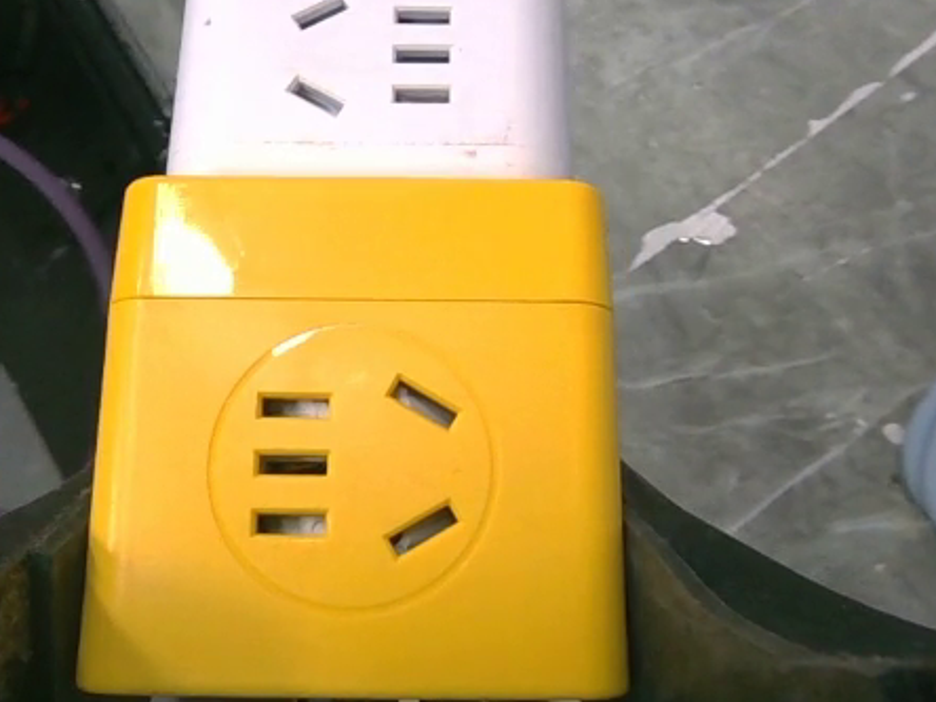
Prompt: How wide is the yellow cube socket, for grasping purposes?
Response: Approx. 58 mm.

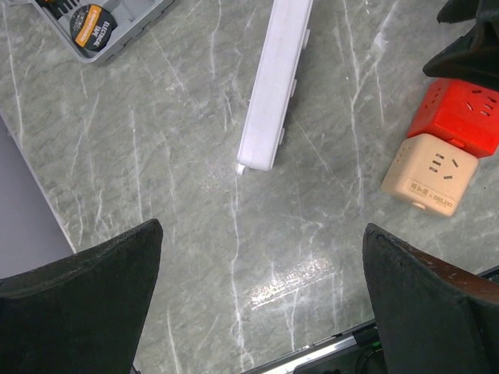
Prompt: How wide is the beige cube adapter seen at (431, 169), for grasping purposes?
Response: Approx. 66 mm.

